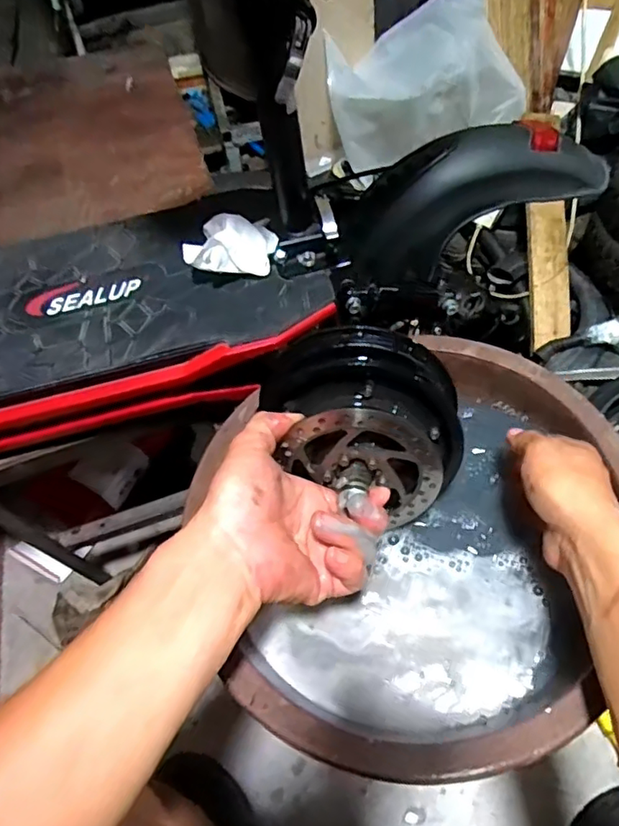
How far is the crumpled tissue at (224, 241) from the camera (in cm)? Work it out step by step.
Opposite edges: (182, 246), (270, 263)
Physical size: about 8.8 cm
Size in pixels = sqrt((270 - 182)^2 + (263 - 246)^2) = 90 px
Focal length: about 570 px
Distance from the camera = focal length * physical size / size in pixels = 570 * 8.8 / 90 = 55.7 cm
